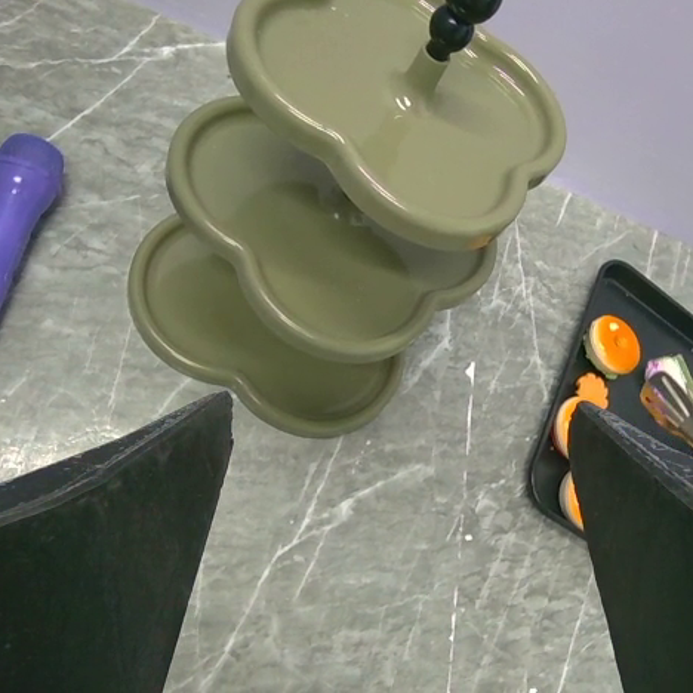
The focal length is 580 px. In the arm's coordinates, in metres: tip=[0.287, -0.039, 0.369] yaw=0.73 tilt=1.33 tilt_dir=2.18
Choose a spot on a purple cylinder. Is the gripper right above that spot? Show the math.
Purple cylinder: pixel (27, 168)
Where the gripper would land: (209, 534)
Error right in the picture ≈ -0.178 m
Error up in the picture ≈ 0.248 m
Picture right, in the arm's axes = (cos(yaw), sin(yaw)) = (cos(0.73), sin(0.73)) = (0.745, 0.667)
Picture up, in the arm's axes = (-sin(yaw), cos(yaw)) = (-0.667, 0.745)
Move = error right · picture right + error up · picture up = -0.178 · (0.745, 0.667) + 0.248 · (-0.667, 0.745) = (-0.298, 0.066) m
Goal = tip + move = (0.287, -0.039) + (-0.298, 0.066) = (-0.011, 0.027) m
Distance to move = √((-0.298)² + 0.066²) = 0.305 m
Lined up (within 0.02 m)? 0.305 ≥ 0.02, so no
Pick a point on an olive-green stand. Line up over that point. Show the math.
Olive-green stand: pixel (362, 193)
Where the gripper would land: (209, 534)
Error right in the picture ≈ 0.014 m
Error up in the picture ≈ 0.135 m
Picture right, in the arm's axes = (cos(yaw), sin(yaw)) = (cos(0.73), sin(0.73)) = (0.745, 0.667)
Picture up, in the arm's axes = (-sin(yaw), cos(yaw)) = (-0.667, 0.745)
Move = error right · picture right + error up · picture up = 0.014 · (0.745, 0.667) + 0.135 · (-0.667, 0.745) = (-0.080, 0.110) m
Goal = tip + move = (0.287, -0.039) + (-0.080, 0.110) = (0.207, 0.071) m
Distance to move = √((-0.080)² + 0.110²) = 0.136 m
Already lined up (within 0.02 m)? 0.136 ≥ 0.02, so no
